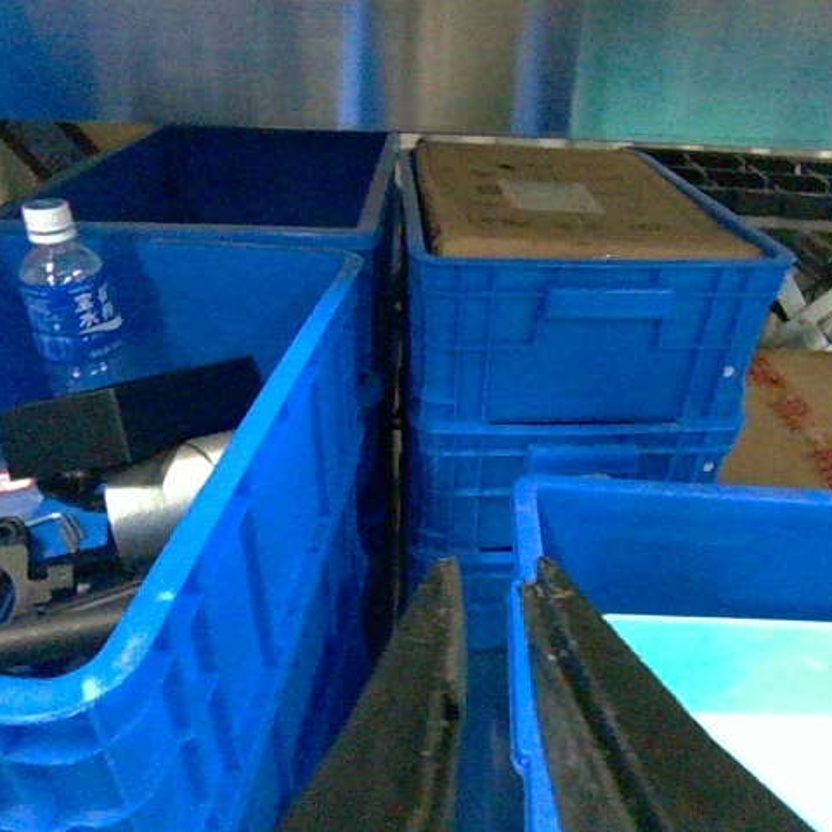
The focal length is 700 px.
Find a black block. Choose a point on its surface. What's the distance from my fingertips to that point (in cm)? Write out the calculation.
Where the fingertips would meet: at (489, 590), depth ≈ 10.0 cm
Black block: at (134, 416), depth ≈ 44.9 cm
Ahead = object depth - fingertip depth = 44.9 - 10.0 = 34.9 cm
Right of the fingertips ≈ -19.7 cm
Down from the fingertips ≈ -3.2 cm
Total distance = sqrt(ahead^2 + right^2 + down^2) = sqrt(34.9^2 + (-19.7)^2 + (-3.2)^2) = 40.2 cm
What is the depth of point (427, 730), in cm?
6.9
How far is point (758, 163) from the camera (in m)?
1.35
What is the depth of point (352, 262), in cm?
55.3
